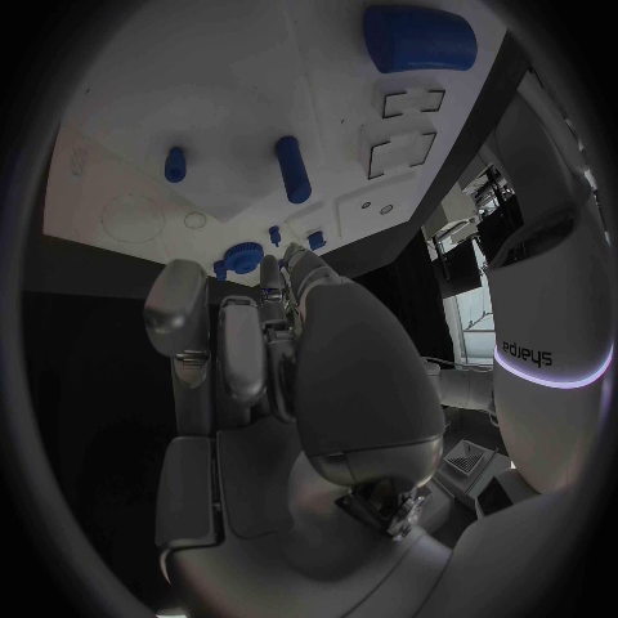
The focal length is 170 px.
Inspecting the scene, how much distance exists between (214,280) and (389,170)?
0.306m

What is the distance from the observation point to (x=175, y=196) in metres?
0.108

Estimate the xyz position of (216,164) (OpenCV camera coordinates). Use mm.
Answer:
(-58, -77, 90)

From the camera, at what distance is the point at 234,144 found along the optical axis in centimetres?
8.3

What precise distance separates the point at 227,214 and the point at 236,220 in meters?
0.035

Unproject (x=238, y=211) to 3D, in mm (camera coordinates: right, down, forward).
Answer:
(-60, -71, 141)

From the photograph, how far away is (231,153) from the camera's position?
0.289ft

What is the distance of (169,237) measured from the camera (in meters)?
0.145

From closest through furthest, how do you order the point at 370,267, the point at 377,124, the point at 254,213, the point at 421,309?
1. the point at 377,124
2. the point at 254,213
3. the point at 370,267
4. the point at 421,309

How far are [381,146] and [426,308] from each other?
1.527 m

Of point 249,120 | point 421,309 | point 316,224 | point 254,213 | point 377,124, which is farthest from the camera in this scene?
point 421,309

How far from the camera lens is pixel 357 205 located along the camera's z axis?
20.5 cm

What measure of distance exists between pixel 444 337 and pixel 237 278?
161.8 centimetres

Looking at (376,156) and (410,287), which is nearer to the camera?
(376,156)

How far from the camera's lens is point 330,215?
0.721ft

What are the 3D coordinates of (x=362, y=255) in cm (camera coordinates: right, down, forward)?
(16.3, -12.1, 46.3)

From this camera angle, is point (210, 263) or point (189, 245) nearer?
point (189, 245)

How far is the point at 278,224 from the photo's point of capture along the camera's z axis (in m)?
0.208

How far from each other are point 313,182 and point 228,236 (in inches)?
4.42

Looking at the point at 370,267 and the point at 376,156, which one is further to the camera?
the point at 370,267

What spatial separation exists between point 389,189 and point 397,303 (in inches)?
54.31

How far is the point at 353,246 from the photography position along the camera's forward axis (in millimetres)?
377

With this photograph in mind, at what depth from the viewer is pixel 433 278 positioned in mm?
1250
